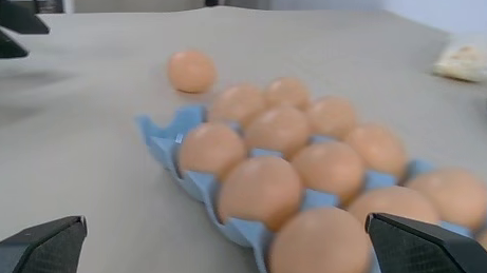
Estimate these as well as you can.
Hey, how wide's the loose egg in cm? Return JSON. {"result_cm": 5.0}
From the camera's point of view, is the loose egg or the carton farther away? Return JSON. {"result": "loose egg"}
